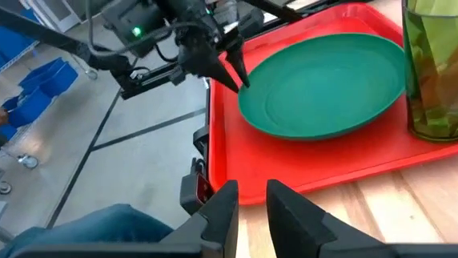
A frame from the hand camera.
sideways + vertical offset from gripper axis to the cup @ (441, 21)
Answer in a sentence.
The move is 157 mm to the right and 76 mm up.
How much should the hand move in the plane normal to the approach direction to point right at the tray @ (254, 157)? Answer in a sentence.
Aligning the claw with the tray @ (254, 157) in the end effector's frame takes 32 mm to the right and 98 mm down.
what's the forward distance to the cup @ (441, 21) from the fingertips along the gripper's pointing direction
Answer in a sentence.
It's 126 mm.
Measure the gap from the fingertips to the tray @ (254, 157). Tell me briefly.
284 mm in a straight line.
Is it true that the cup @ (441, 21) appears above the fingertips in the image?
Yes.
